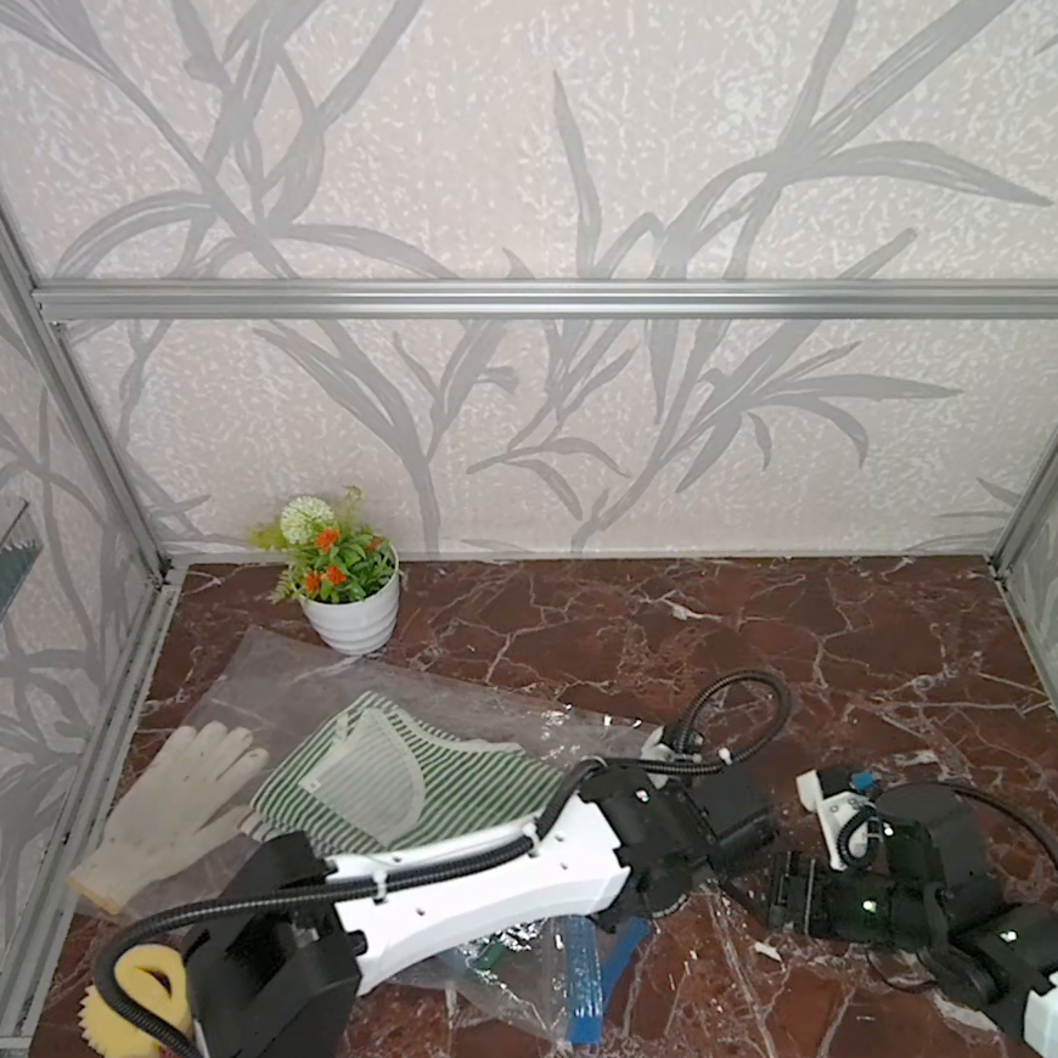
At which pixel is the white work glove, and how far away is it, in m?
(198, 769), 1.016 m
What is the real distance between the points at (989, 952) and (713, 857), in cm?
18.6
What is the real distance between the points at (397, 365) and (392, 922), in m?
0.750
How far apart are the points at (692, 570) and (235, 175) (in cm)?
71.1
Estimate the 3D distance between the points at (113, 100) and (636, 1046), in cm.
100.1
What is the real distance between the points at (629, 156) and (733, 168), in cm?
10.5
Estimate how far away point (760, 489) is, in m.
1.194
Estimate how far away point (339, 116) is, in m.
0.842
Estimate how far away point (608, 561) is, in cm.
124.8
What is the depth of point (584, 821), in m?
0.556
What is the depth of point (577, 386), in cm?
107.3
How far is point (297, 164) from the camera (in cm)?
87.4
